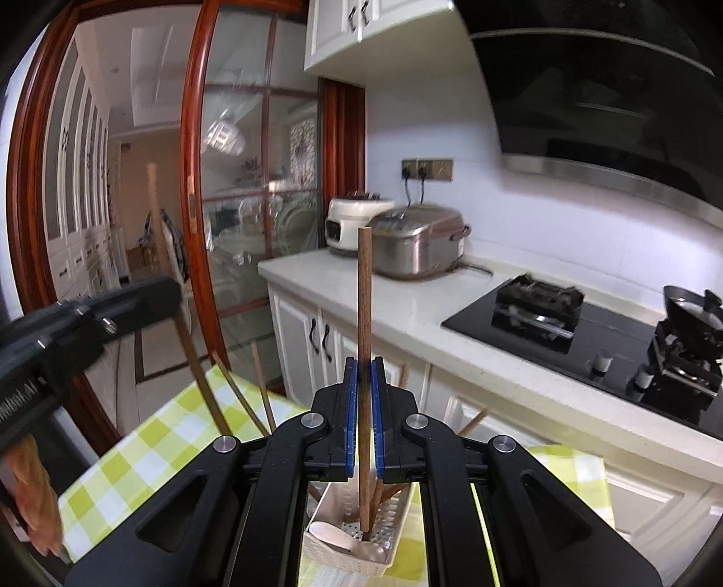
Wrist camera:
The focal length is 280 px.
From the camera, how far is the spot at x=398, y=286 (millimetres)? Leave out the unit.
785
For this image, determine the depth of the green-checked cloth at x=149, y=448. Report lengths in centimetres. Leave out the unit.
32.2
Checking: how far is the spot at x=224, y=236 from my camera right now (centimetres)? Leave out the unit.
104.7
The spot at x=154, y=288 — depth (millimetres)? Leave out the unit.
94
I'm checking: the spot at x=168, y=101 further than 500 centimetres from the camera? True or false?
False
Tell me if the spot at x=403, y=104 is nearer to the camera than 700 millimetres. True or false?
False
